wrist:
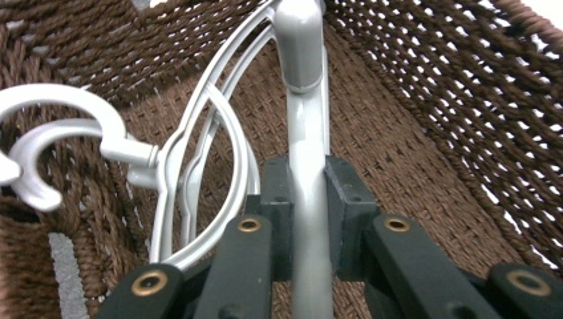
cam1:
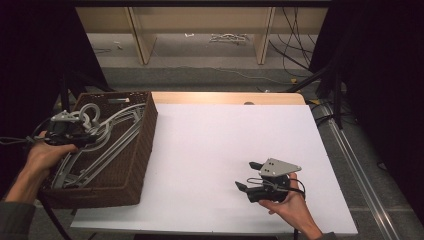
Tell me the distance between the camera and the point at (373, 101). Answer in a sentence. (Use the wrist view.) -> From where the picture was taken, the point at (373, 101) is about 25.4 cm away.
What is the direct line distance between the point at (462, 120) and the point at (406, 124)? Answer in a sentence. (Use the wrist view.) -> The point at (462, 120) and the point at (406, 124) sit about 4.6 cm from each other.
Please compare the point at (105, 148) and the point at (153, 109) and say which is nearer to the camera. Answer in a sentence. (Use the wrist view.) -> Of the point at (105, 148) and the point at (153, 109), the shallower in depth is the point at (105, 148).
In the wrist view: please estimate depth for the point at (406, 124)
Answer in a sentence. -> The point at (406, 124) lies at roughly 24.3 cm from the camera.
